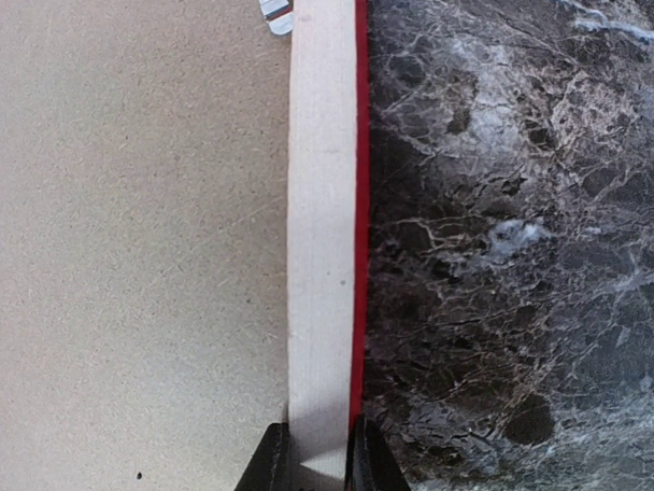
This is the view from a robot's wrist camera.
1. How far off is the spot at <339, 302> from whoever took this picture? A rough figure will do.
8 cm
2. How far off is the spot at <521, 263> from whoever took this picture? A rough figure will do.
9 cm
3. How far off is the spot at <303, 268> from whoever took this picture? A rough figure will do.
8 cm
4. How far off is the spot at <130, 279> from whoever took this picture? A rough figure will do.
11 cm
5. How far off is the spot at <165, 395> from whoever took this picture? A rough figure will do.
11 cm
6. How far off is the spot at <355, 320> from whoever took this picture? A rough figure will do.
8 cm
